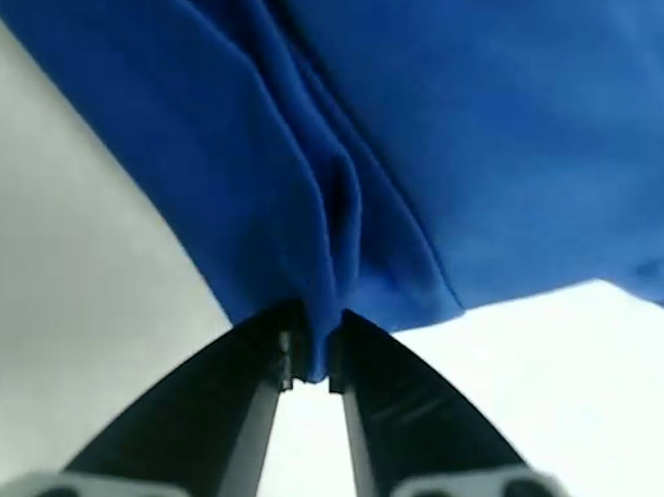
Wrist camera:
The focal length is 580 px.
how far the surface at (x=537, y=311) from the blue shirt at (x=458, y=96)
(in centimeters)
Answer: 5.6 centimeters
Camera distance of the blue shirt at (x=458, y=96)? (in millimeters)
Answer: 126 millimeters
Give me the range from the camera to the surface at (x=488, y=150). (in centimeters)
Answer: 12.9 centimeters
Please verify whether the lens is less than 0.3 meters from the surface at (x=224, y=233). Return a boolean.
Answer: True
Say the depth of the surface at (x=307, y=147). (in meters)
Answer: 0.129 meters
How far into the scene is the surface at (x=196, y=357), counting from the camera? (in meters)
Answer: 0.113 meters
